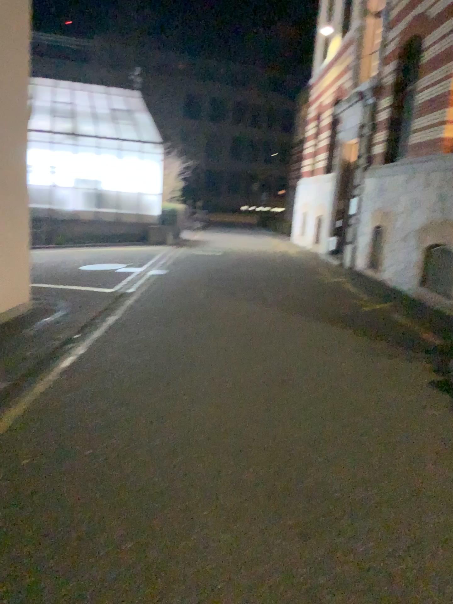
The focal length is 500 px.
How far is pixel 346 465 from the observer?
9.75 ft

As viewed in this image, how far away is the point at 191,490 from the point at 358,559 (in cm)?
89

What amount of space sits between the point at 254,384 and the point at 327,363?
3.27 feet

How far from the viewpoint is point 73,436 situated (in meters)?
3.15

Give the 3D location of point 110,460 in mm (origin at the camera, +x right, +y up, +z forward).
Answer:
(-661, -949, 2885)

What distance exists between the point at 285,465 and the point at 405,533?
77 centimetres

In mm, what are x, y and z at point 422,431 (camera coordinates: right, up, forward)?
(1371, -950, 3490)

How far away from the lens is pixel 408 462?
3043 mm

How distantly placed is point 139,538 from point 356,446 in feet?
5.18

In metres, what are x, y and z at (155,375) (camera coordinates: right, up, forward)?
(-0.61, -0.69, 4.35)

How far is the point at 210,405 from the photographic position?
12.3 feet

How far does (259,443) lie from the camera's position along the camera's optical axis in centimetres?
318

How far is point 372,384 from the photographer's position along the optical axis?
4.38 meters

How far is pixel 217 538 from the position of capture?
7.41 ft

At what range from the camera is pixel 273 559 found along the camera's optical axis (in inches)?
84.2

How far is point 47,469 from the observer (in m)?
2.77

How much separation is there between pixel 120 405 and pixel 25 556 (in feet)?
5.23
